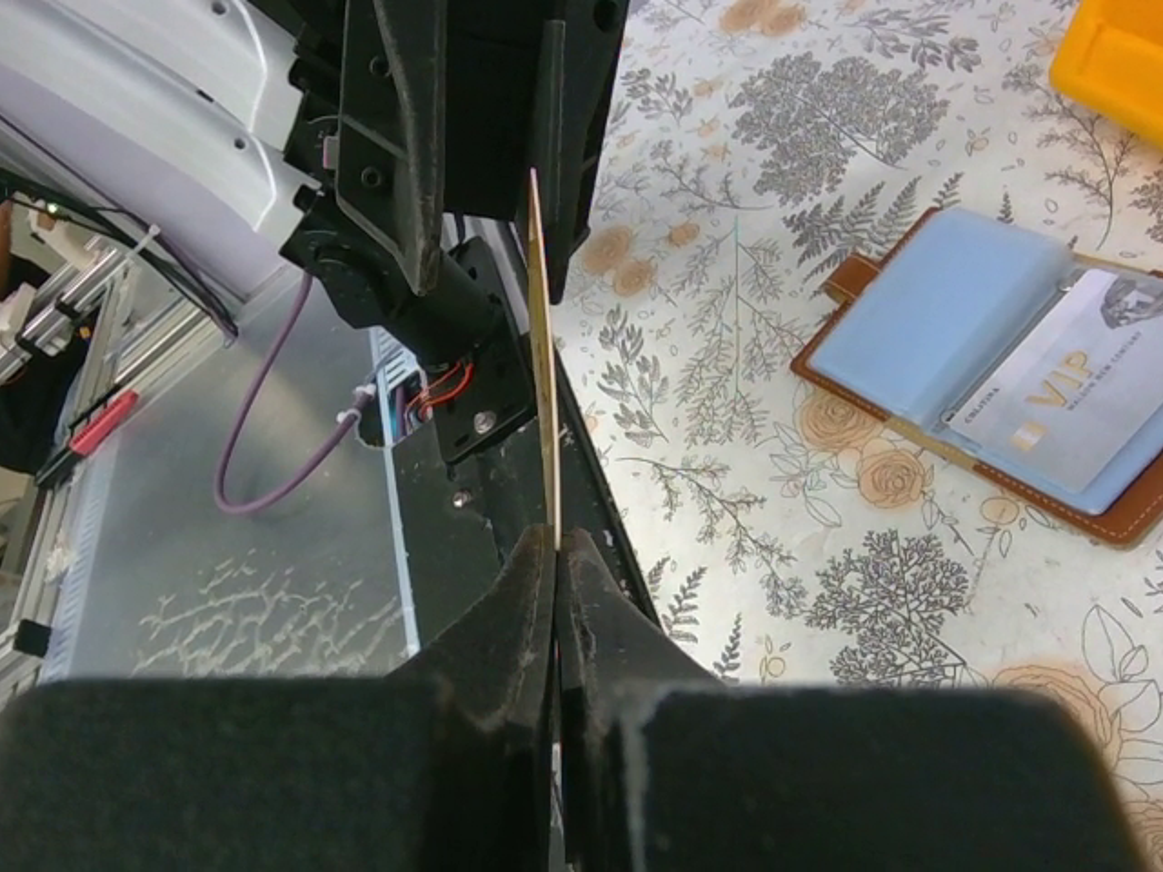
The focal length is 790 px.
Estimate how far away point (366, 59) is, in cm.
21.4
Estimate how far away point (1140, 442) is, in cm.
26.6
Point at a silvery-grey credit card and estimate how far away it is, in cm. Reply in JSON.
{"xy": [1056, 409], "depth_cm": 28.6}
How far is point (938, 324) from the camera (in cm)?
32.7
